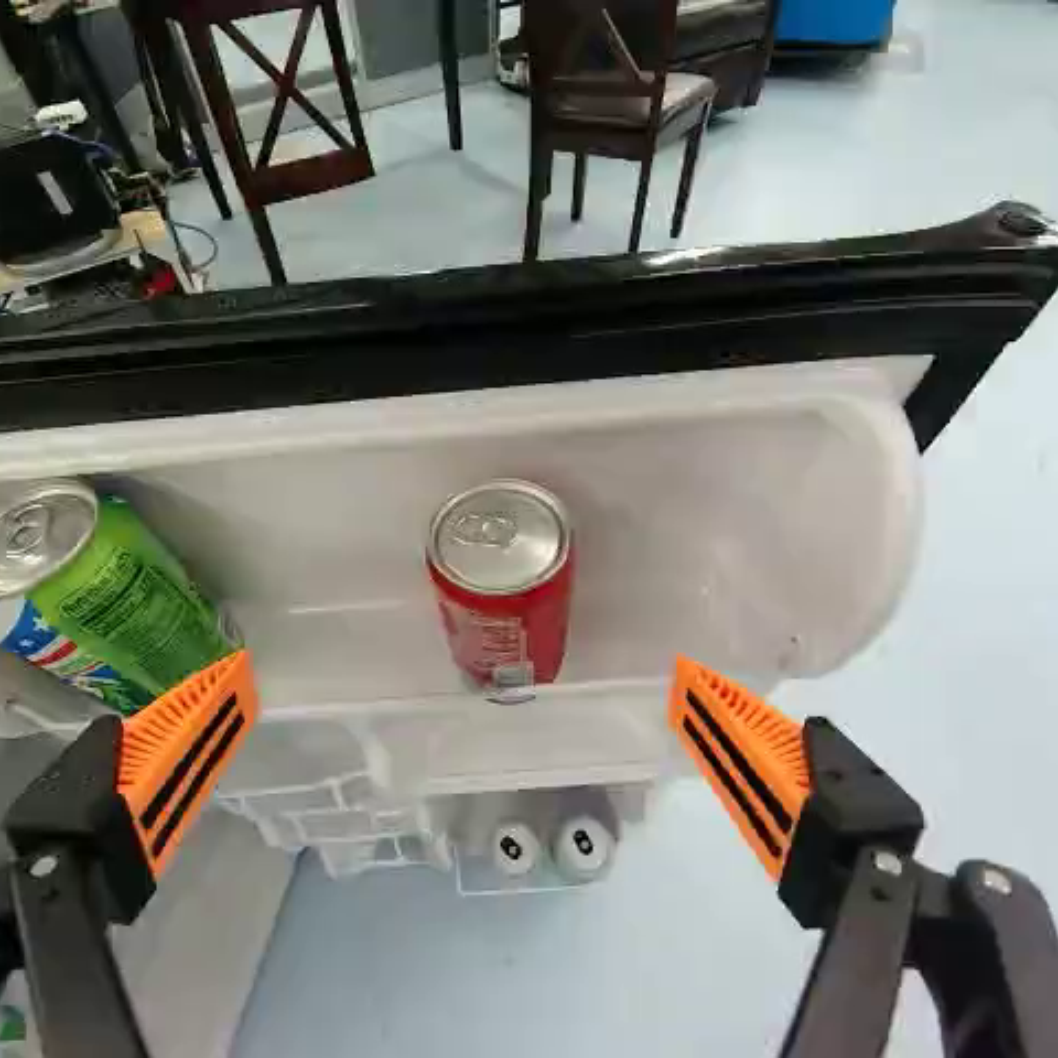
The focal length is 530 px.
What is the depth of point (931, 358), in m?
0.174
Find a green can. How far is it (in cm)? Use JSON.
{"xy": [133, 609], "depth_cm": 19.9}
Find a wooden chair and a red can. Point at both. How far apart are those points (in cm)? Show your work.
Wooden chair: at (620, 95), depth ≈ 135.4 cm
Red can: at (501, 596), depth ≈ 18.2 cm
Offset in the image plane ≈ 126.0 cm
Depth offset = 135.4 - 18.2 = 117.2 cm
Total distance = √(offset in the image plane² + depth offset²) = √(126.0² + 117.2²) = 172.1 cm
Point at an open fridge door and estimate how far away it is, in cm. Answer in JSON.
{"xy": [470, 329], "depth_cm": 16.3}
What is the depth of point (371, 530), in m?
0.240
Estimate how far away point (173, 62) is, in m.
1.720
